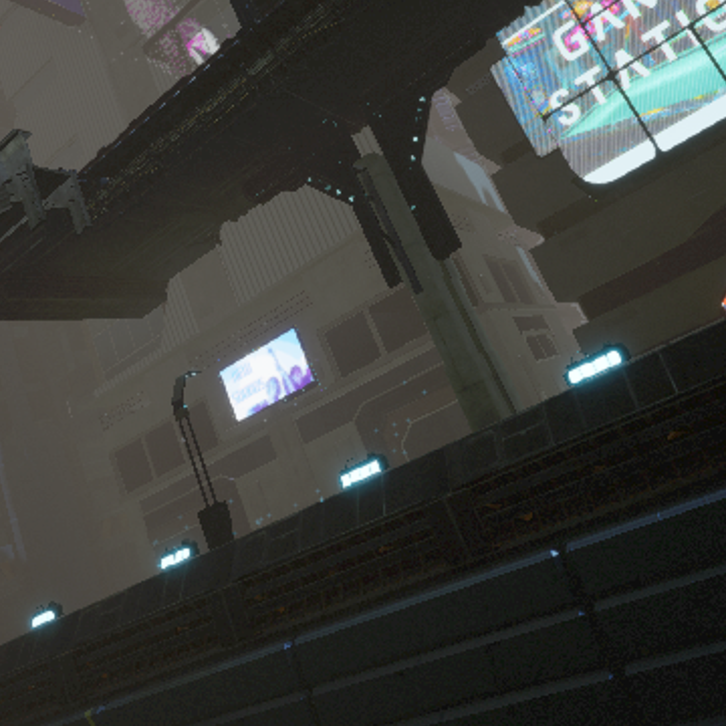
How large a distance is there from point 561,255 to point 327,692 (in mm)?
14207

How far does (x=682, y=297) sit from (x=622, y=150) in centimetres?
495

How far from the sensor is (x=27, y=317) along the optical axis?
805 inches

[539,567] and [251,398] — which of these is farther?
[251,398]

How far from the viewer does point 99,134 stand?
38.1 metres

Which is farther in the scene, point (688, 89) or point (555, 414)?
point (688, 89)

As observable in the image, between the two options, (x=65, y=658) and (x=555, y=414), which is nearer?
(x=555, y=414)

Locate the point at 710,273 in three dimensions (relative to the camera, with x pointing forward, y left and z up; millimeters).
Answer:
(18759, -10442, 2742)

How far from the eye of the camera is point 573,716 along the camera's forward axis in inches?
440

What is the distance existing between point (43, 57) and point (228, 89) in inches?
1337

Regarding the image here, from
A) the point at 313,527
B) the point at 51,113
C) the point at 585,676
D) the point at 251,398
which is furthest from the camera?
the point at 51,113

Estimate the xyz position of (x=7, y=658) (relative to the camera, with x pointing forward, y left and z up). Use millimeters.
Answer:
(20038, 9900, -8014)

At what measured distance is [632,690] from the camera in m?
10.7

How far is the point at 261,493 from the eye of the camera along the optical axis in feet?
110

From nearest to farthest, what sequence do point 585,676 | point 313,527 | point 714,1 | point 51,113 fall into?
point 585,676 → point 313,527 → point 714,1 → point 51,113

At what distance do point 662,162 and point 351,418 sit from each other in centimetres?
1759

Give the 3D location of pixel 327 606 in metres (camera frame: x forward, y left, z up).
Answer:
(14.05, 0.68, -4.76)

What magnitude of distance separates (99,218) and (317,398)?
15.6 m

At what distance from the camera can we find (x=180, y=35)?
1384 inches

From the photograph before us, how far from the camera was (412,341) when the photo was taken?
28.6 m

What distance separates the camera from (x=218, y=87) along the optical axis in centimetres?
1497

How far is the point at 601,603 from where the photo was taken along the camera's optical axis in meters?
10.8

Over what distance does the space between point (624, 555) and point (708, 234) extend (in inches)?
536
